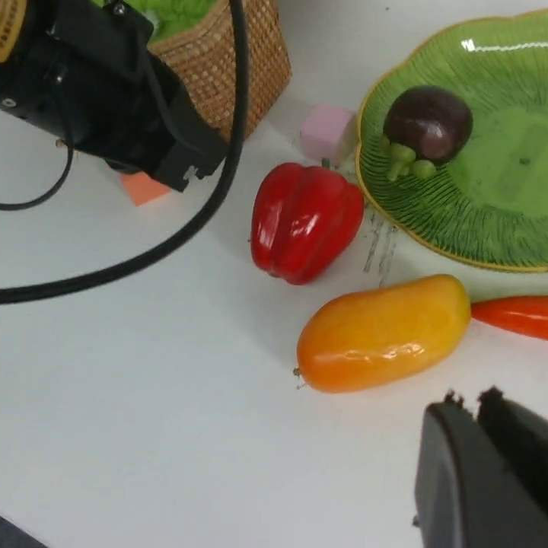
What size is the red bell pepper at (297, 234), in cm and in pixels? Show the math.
Physical size ≈ 8.5 cm
Opposite edges: (280, 277), (325, 169)
Size in the image = √((325 − 280)² + (277 − 169)²) = 117 px
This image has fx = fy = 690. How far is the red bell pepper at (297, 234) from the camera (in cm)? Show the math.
Depth = focal length × physical size / size in the image = 690 × 8.5 / 117 = 50.1 cm
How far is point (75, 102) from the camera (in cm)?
30.7
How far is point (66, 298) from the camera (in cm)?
59.4
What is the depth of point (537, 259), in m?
0.48
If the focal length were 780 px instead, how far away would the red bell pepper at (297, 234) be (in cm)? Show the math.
Depth = focal length × physical size / size in the image = 780 × 8.5 / 117 = 56.7 cm
